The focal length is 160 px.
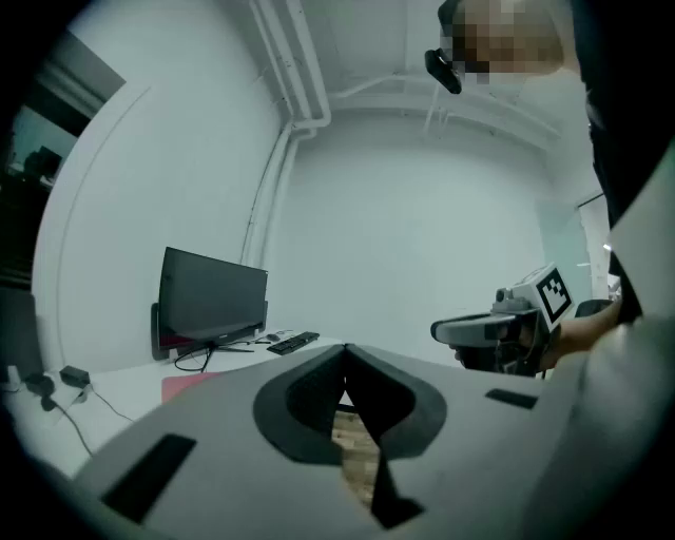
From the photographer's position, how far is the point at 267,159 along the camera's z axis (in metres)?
1.160

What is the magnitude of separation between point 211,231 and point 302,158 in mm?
1296

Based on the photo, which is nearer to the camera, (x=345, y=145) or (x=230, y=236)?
(x=230, y=236)

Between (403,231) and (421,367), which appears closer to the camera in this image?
(421,367)

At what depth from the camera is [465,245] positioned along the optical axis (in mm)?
1195

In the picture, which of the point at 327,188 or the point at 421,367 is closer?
the point at 421,367

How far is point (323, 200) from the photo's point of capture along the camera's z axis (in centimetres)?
141.0

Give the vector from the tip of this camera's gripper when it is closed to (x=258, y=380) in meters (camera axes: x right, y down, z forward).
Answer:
(-0.044, -0.005, -0.053)

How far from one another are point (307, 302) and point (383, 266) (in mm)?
698

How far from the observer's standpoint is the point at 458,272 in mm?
1184

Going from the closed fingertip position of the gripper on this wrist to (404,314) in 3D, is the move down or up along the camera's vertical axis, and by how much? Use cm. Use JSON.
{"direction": "down", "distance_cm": 31.0}

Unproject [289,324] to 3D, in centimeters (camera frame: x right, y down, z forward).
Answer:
(-45.4, 47.8, 130.9)

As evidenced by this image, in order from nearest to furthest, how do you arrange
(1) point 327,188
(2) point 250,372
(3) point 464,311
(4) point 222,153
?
(2) point 250,372, (4) point 222,153, (3) point 464,311, (1) point 327,188

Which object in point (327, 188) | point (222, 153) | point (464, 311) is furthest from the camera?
point (327, 188)

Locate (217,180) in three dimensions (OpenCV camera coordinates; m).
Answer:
(-0.755, -0.542, 0.753)

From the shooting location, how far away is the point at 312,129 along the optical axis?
1384 millimetres

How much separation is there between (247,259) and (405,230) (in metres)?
1.256

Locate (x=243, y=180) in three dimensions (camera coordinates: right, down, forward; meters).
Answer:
(-0.711, -0.641, 0.956)

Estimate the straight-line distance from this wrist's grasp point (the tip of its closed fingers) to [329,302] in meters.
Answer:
1.204

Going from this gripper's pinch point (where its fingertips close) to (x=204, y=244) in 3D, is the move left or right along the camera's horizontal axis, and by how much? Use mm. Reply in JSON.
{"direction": "left", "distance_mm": 792}

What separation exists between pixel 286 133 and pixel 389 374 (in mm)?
1894

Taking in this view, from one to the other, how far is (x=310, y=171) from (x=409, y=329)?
1.761m

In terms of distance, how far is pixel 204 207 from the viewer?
70.0cm

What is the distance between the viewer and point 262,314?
3.089 feet

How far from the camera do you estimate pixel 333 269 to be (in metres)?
1.317

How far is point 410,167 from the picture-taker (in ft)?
4.425

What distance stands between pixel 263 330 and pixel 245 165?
125.8cm
